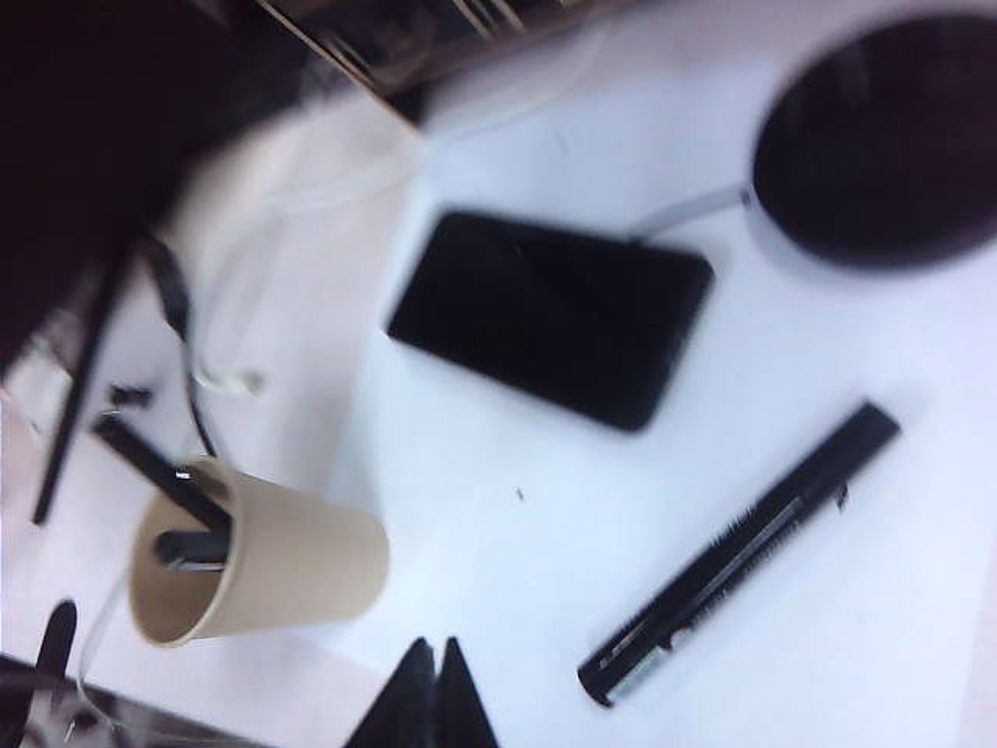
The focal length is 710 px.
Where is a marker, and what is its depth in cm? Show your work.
Position in the image: (740, 552)
Opposite edges: (586, 693), (891, 418)
Size in the image = sqrt((891 - 586)**2 + (693 - 418)**2) = 411 px
True size ~ 13.8 cm
Distance = focal length * true size / size in the image = 710 * 13.8 / 411 = 23.8 cm
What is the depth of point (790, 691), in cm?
22.7
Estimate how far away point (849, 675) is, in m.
0.219
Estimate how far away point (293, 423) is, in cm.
42.5
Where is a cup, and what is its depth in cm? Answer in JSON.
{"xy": [257, 569], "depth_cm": 27.8}
